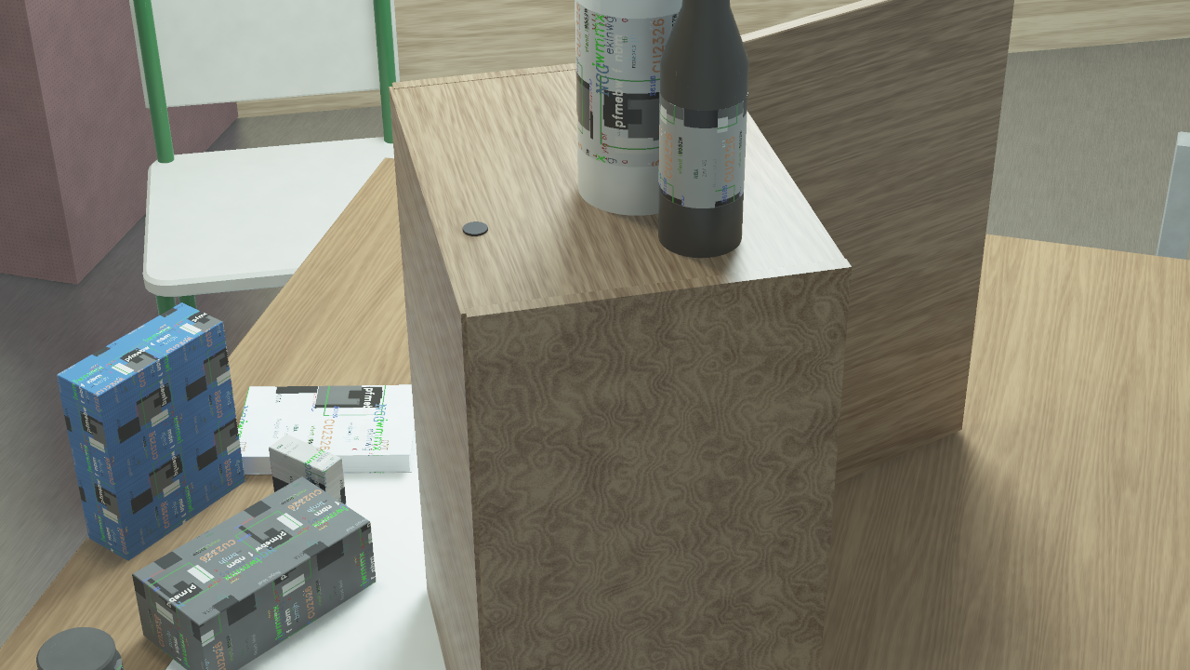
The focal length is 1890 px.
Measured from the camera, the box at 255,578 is 1.76 m away.
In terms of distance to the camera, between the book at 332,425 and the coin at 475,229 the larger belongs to the book.
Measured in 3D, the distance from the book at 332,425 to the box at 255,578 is 0.32 m.
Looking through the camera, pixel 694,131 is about 1.27 m away.
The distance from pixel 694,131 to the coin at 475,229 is 0.19 m.
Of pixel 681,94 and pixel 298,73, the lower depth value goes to pixel 681,94.
